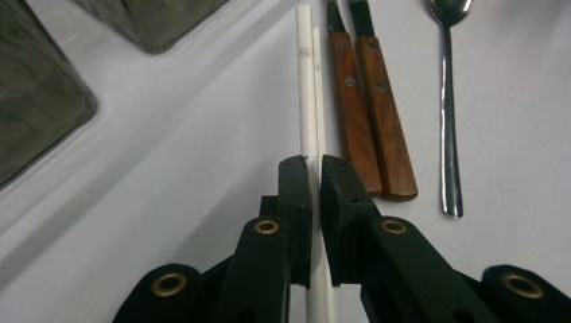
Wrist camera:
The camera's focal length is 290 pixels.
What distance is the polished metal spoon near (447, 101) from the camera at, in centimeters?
Estimated at 17.0cm.
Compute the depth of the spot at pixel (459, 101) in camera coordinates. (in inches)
Maybe 6.8in.
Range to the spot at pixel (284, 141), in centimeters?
The spot at pixel (284, 141) sits about 14.7cm away.
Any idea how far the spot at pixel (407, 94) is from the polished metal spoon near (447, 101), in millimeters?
roughly 24mm
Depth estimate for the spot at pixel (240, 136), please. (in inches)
It's about 5.7in away.
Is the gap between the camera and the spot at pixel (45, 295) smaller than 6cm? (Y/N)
N
